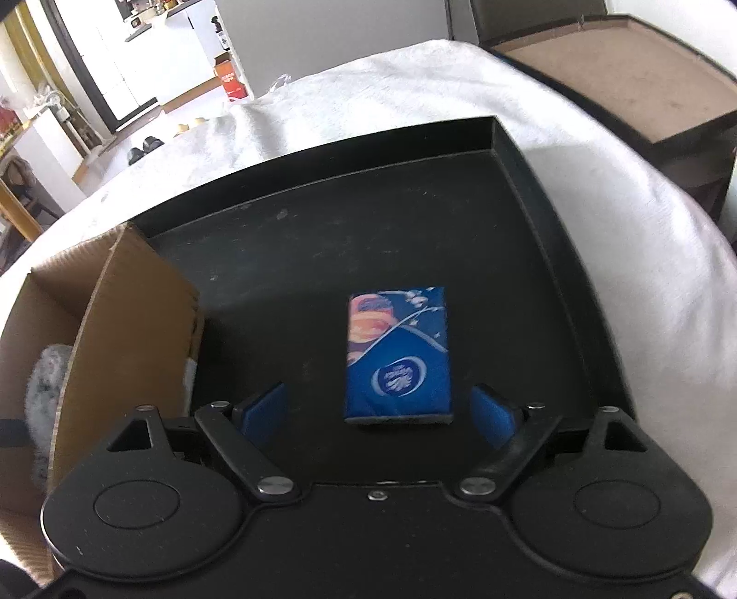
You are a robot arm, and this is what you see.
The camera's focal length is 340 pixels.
1. What's the camera's distance to pixel x=517, y=244?
7.9 inches.
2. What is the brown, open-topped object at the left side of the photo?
It is a cardboard box.
3. Work out how far the blue tissue packet near x=397, y=354 is from the camera's viewpoint.
6.1 inches.
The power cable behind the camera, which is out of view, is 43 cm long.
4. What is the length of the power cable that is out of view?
43 cm
5. Pixel x=326, y=216 is less than 20 inches from camera, true? (Y/N)
Y.
6. Estimate depth: the black tray near x=558, y=258.
6.9 inches.
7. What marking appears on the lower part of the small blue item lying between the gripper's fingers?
It bears an oval logo with a pale outline.
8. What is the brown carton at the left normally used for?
Storing or carrying items
